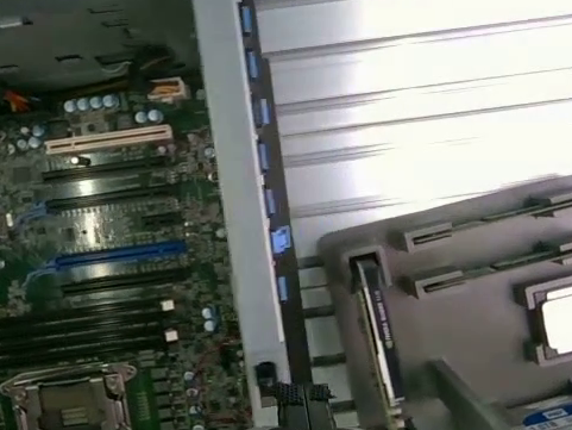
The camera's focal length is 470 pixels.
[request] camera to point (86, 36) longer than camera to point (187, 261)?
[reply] no
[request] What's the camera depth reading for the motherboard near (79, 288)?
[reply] Approximately 13.4 in.
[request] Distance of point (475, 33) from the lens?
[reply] Depth: 14.2 in.
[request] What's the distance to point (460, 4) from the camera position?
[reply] Its depth is about 14.1 in.
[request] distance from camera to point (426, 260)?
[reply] About 14.0 in from the camera.
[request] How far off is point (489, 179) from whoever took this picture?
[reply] Its depth is about 14.5 in.
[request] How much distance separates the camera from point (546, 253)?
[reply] About 13.9 in from the camera.
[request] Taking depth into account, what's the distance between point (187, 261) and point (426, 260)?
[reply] ~7.1 in
